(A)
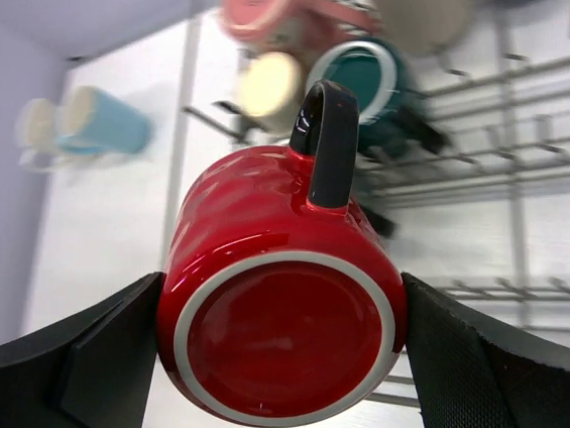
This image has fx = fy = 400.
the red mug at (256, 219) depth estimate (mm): 108
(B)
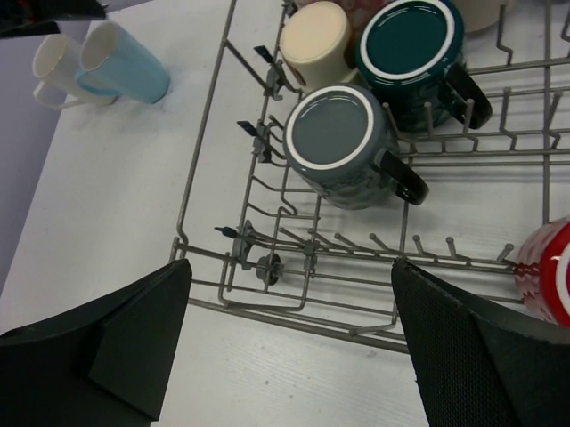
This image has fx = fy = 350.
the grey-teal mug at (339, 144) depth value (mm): 264
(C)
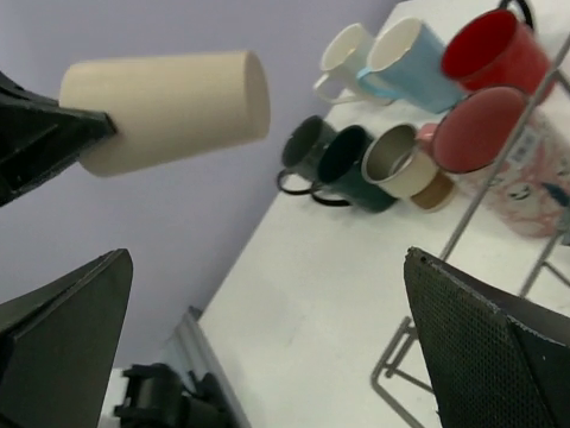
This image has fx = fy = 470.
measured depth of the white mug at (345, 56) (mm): 673
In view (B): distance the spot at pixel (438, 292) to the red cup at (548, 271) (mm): 133
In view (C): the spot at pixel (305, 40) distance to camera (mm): 849
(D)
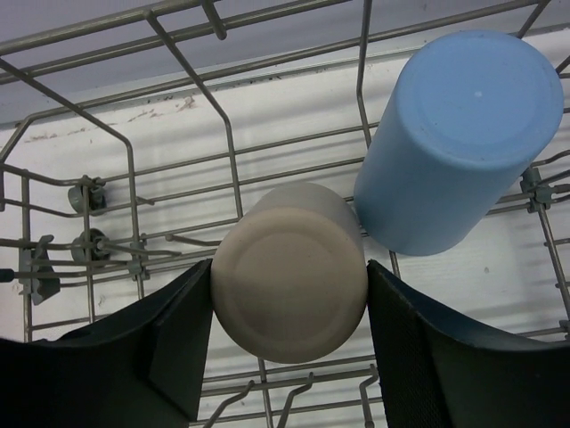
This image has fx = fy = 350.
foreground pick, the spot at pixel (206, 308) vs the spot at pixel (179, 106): spot at pixel (206, 308)
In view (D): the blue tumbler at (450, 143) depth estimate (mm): 129
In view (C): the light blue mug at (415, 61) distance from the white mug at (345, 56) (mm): 154
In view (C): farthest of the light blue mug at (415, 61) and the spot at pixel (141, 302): spot at pixel (141, 302)
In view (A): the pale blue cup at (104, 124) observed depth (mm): 579
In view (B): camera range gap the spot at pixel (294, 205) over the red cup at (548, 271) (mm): 231
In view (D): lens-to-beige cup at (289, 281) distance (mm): 130
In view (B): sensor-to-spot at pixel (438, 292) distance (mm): 100
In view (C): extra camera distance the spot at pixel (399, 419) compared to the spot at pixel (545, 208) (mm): 62
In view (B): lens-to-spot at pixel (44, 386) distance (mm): 65
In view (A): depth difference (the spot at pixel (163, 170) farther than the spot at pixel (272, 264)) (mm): 506
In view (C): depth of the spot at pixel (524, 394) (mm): 78
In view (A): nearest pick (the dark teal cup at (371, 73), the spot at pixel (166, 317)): spot at pixel (166, 317)
